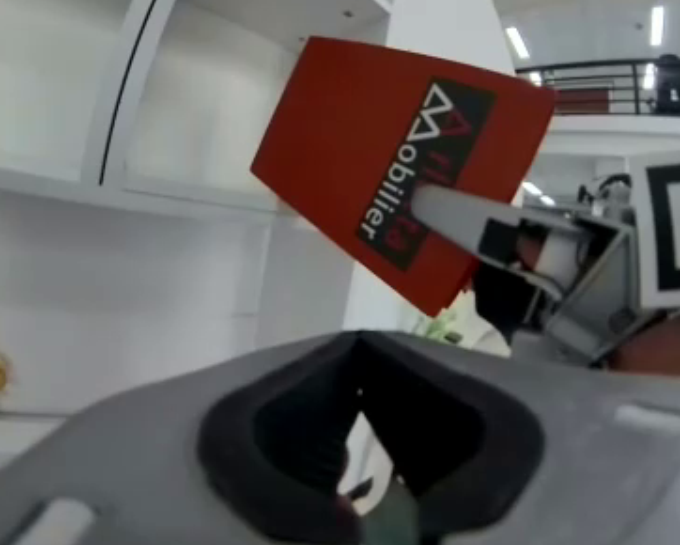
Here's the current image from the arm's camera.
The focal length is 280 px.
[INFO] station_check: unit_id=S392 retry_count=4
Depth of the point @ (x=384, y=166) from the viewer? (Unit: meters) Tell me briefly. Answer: Approximately 0.187 meters.
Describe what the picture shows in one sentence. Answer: A close-up, tilted view in a white room shows a gripper in the foreground and a red, flat-sided object with a dark label reading "Mobilier" held by another gripper, with white cabinets to the left and a railing in the background.
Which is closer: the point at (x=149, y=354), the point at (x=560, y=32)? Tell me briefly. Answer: Going with the point at (x=149, y=354).
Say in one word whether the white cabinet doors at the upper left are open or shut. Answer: Shut
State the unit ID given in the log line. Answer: The unit ID is S392.
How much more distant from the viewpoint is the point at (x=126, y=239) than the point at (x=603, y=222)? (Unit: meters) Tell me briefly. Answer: Around 0.287 meters deeper.
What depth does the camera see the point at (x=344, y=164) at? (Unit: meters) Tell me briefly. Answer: About 0.207 meters.
